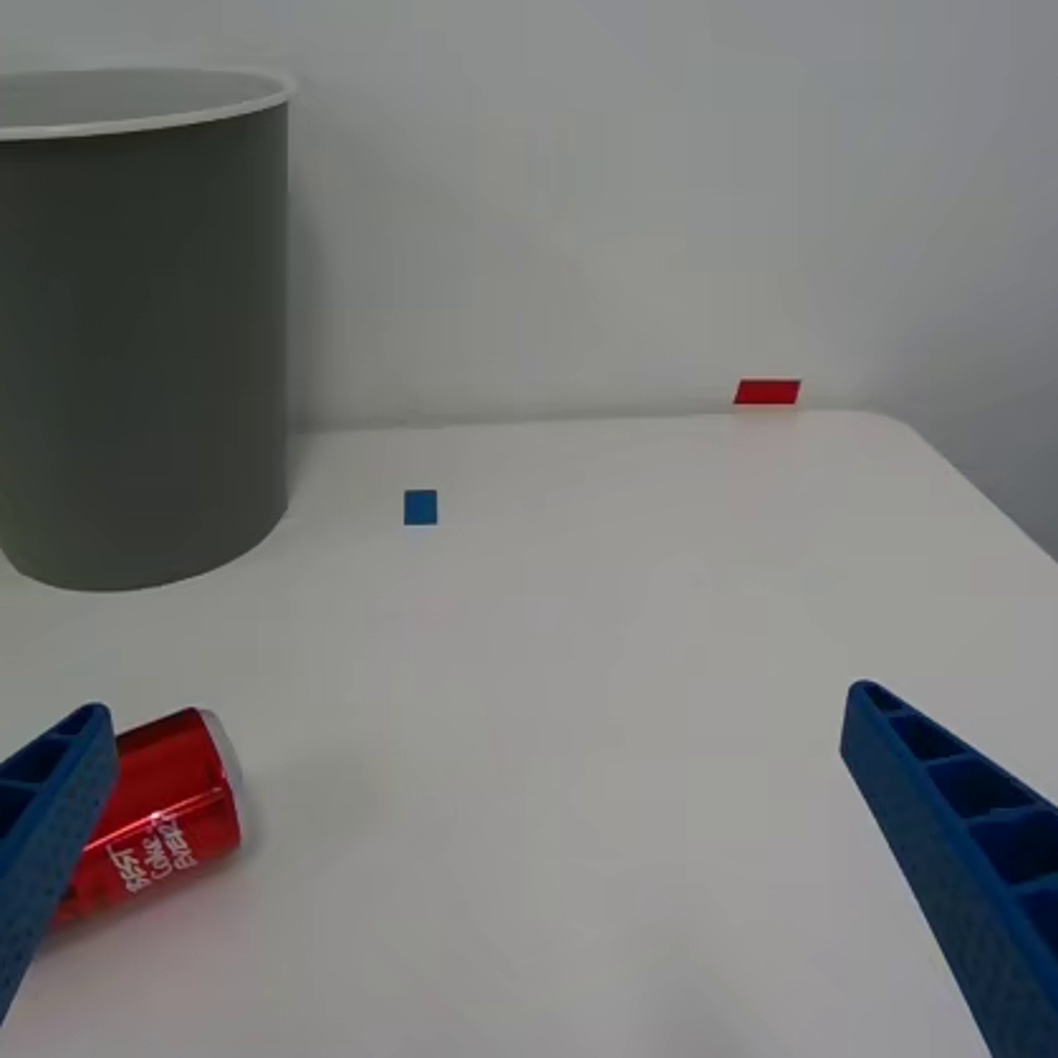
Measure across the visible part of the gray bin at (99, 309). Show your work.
Real size ≈ 28.2 cm
Edges: (84, 71), (84, 587)
Size in pixels = 587 − 71 = 516 px
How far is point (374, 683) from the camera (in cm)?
43.6
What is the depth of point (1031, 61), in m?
0.583
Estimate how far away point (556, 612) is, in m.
0.483
